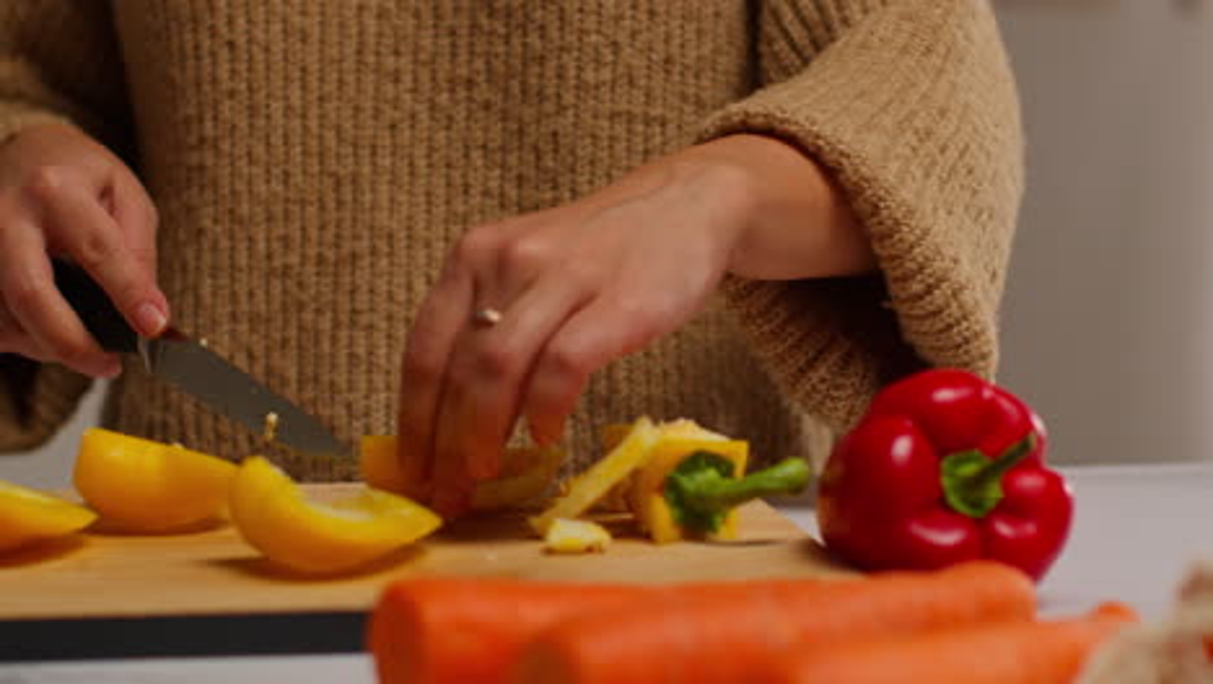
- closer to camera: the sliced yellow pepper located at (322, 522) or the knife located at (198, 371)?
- The sliced yellow pepper.
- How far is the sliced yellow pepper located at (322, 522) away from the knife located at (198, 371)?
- Roughly 15.4 centimetres.
